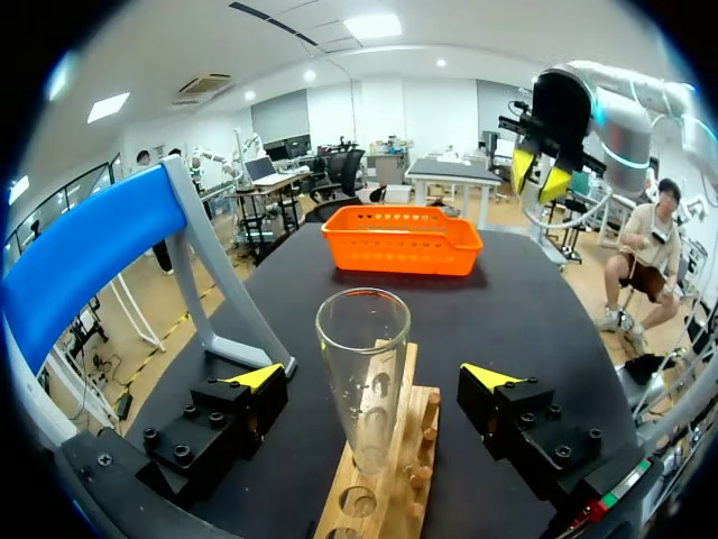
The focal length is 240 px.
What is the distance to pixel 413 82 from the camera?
3.540m

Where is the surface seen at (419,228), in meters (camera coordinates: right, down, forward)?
(0.109, -0.117, 0.519)

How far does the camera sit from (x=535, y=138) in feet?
0.585

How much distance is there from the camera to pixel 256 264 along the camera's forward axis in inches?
84.53

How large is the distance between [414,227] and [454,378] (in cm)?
35.7

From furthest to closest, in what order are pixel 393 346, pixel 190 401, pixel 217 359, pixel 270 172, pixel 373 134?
pixel 373 134 → pixel 270 172 → pixel 217 359 → pixel 190 401 → pixel 393 346

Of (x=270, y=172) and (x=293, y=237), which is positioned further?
(x=270, y=172)

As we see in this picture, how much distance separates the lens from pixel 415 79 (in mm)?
3484

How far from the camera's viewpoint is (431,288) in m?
0.404

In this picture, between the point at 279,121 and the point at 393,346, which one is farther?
the point at 279,121

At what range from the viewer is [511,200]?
3.748 metres

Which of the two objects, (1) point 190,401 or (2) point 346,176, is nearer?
(1) point 190,401

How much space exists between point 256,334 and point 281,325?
115 millimetres

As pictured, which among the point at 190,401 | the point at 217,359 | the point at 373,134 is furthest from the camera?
the point at 373,134

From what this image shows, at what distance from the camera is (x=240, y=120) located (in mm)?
4319

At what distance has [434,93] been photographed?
3.613 m

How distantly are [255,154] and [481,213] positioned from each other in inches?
123.74

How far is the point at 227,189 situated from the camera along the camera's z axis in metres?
2.470

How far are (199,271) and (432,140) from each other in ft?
15.452

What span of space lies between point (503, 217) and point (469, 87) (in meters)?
3.098

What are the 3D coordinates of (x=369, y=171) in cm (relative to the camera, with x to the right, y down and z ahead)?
(-1.3, -184.6, 372.5)

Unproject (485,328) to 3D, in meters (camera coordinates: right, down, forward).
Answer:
(0.168, 0.070, 0.315)

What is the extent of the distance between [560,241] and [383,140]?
3.447 m
